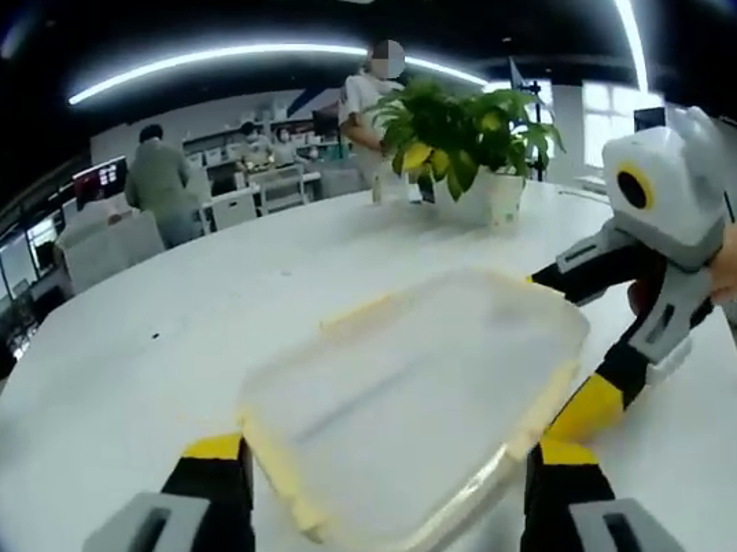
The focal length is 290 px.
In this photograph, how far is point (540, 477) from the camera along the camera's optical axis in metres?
0.07

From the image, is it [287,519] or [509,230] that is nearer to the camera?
[287,519]

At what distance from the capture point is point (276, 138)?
471.0cm

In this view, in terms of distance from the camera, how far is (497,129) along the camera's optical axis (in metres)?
0.41

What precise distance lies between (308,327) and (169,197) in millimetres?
2113

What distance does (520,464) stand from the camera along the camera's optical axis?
120 mm

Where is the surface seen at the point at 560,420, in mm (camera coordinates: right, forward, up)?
(90, 101, -66)

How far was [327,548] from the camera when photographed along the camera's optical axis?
9.2cm

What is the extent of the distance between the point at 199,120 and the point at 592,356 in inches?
217.80

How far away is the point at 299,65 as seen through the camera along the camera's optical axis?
396.2cm

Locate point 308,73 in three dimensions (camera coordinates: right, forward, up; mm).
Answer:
(-1162, 4273, 3720)

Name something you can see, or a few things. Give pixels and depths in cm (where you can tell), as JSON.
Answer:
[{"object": "round white table", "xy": [161, 335], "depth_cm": 29.4}, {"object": "potted plant", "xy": [464, 136], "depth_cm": 44.4}, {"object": "clear plastic container", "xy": [409, 390]}]

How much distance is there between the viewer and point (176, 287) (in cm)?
43.8

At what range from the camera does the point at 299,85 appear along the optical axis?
181.48 inches

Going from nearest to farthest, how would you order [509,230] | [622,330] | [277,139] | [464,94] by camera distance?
1. [622,330]
2. [464,94]
3. [509,230]
4. [277,139]

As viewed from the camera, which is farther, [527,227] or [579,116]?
[579,116]

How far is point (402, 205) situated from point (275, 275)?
0.49m

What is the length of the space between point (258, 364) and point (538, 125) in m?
0.59
